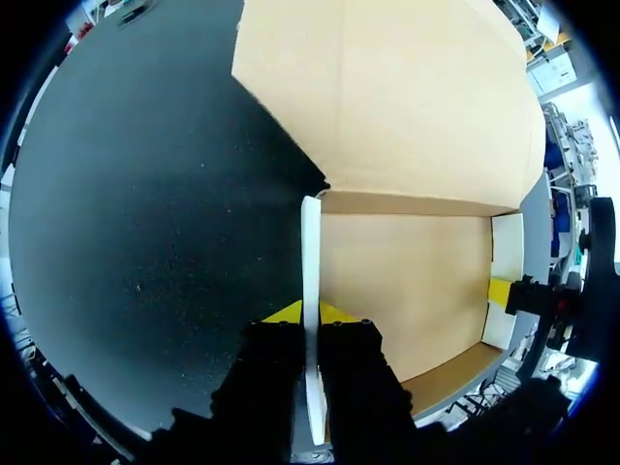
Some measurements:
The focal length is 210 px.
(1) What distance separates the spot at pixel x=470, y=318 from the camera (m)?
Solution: 0.130 meters
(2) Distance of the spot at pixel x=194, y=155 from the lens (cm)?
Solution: 9.9 centimeters
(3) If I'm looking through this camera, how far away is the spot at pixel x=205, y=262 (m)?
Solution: 0.098 meters
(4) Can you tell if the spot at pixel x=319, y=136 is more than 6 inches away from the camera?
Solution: no
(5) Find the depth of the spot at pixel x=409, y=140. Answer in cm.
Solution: 12.5 centimeters
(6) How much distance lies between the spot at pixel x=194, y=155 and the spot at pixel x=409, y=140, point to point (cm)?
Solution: 14.1 centimeters
